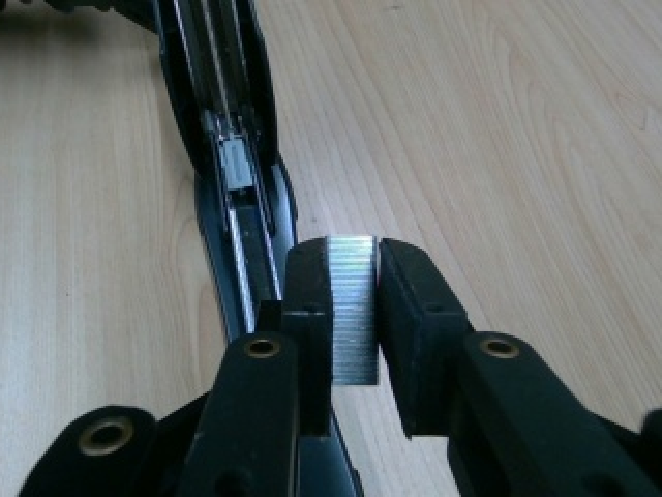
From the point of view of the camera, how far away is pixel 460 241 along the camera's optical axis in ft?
0.821

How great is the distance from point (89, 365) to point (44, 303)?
4.4 cm

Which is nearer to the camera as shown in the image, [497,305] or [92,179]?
[497,305]

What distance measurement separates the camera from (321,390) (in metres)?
0.079

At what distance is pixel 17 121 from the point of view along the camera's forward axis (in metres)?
0.276

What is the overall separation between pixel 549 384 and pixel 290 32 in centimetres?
31.6

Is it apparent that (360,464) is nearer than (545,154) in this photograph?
Yes

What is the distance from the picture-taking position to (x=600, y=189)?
0.882 feet

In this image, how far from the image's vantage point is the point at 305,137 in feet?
0.913

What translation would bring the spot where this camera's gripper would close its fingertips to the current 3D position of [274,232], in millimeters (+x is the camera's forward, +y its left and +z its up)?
(104, 32, 14)

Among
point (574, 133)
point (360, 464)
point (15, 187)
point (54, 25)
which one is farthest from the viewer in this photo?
point (54, 25)

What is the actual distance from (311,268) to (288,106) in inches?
8.65

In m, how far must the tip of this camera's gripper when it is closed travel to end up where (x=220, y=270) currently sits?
0.123

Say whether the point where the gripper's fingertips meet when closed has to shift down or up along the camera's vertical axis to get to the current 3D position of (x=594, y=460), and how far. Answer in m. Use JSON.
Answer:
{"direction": "down", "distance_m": 0.017}

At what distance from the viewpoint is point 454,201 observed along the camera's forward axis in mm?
262

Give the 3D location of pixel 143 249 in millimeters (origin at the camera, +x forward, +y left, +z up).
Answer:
(240, 102, -1)

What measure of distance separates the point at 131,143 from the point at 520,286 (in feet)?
0.788

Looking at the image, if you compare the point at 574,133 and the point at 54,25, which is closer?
the point at 574,133

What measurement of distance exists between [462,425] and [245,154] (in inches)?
6.90

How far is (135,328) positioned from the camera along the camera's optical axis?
221 millimetres

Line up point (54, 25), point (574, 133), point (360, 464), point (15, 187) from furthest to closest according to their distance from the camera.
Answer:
point (54, 25), point (574, 133), point (15, 187), point (360, 464)

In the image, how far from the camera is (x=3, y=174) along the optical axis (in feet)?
0.846

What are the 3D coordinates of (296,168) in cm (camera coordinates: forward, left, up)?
(26.8, 2.1, 4.7)

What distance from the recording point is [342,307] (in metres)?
0.101

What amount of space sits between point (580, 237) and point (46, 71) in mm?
353

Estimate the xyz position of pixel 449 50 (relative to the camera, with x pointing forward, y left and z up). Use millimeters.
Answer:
(316, -83, 138)

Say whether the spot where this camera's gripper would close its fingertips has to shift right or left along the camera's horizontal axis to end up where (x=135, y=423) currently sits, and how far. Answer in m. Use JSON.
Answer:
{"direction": "left", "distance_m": 0.030}
